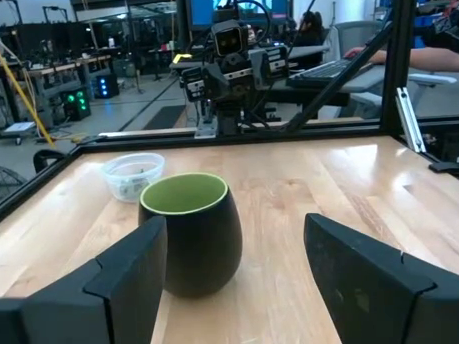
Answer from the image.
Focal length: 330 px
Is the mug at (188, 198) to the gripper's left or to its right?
Left.
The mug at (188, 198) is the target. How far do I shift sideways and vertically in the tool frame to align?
It's 0.027 metres left and 0.094 metres down.
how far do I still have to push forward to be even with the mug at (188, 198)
Looks like 0.220 metres.
